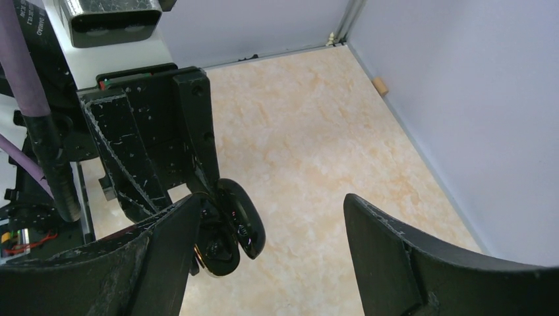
Operator: Pixel (130, 51) is how far from the camera?
Options: 0.171 meters | 0.240 meters
Robot: 0.171 meters
Operator: I'd like to know the distance between pixel (117, 139) and pixel (114, 103).
Options: 0.021 meters | 0.010 meters | 0.045 meters | 0.004 meters
Robot: 0.021 meters
Operator: Which is the more faraway one, pixel (403, 209) or pixel (505, 64)?
Options: pixel (505, 64) | pixel (403, 209)
Robot: pixel (403, 209)
Operator: What's the z-distance of pixel (111, 171) from the camera?
Options: 0.109 meters | 0.039 meters | 0.183 meters | 0.065 meters
Robot: 0.183 meters
Operator: does pixel (244, 68) sit further than 1 meter away from the lens
Options: No | Yes
Robot: No
